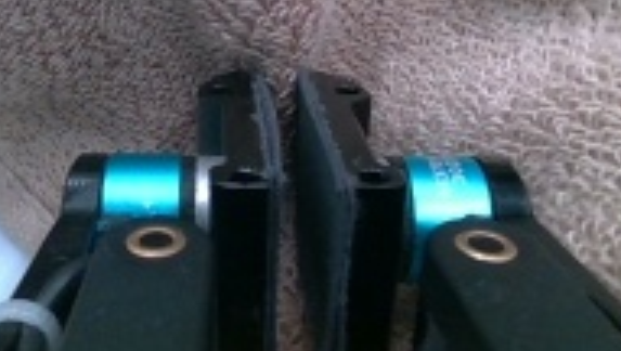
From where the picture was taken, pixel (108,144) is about 4.0in away.
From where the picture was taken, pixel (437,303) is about 2.9in away.
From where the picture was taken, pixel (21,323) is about 2.5in away.
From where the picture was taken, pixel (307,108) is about 3.7in away.
